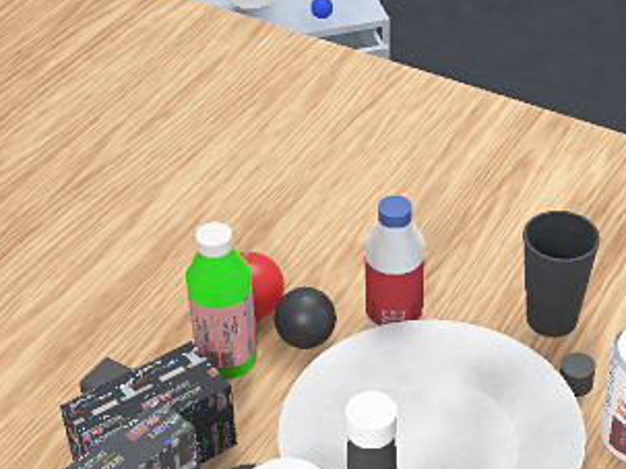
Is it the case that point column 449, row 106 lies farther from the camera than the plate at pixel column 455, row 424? Yes
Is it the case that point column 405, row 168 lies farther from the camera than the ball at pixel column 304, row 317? Yes
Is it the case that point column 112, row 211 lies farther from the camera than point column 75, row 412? Yes
